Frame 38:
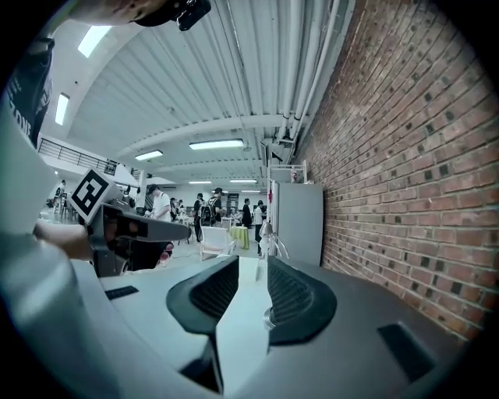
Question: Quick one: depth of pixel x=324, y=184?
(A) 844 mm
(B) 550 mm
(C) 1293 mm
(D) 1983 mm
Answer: (C)

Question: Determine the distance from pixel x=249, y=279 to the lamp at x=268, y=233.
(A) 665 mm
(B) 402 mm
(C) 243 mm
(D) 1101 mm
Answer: (B)

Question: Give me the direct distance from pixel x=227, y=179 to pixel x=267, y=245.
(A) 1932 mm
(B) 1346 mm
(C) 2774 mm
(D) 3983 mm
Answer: (D)

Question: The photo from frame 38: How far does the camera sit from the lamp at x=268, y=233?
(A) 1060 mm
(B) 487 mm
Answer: (B)

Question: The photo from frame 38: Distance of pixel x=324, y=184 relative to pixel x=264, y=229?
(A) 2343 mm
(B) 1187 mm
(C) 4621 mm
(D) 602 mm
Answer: (B)

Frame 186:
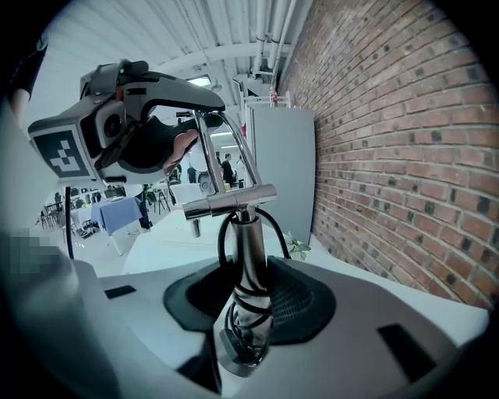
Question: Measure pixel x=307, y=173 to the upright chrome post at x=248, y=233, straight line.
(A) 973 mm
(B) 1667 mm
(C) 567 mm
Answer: (A)

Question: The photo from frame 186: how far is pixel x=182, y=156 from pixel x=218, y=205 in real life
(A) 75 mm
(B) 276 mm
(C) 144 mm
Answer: (A)

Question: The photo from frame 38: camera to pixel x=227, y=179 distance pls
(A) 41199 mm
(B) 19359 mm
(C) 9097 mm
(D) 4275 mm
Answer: (D)

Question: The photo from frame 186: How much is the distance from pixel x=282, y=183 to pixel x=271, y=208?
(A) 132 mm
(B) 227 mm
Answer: (B)

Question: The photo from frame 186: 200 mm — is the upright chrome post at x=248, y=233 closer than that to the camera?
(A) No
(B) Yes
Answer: (B)

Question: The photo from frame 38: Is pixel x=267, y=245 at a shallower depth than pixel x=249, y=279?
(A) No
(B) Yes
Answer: (B)

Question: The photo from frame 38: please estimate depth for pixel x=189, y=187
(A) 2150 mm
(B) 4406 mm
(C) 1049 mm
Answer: (B)

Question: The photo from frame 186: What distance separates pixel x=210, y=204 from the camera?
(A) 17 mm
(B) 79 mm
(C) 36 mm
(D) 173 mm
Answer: (B)

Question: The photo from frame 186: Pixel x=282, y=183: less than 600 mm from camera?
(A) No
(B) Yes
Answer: (A)

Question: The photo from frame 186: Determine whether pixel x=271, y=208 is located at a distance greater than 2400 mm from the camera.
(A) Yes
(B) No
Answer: (B)

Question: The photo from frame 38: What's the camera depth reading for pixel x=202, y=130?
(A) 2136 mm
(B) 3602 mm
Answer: (A)

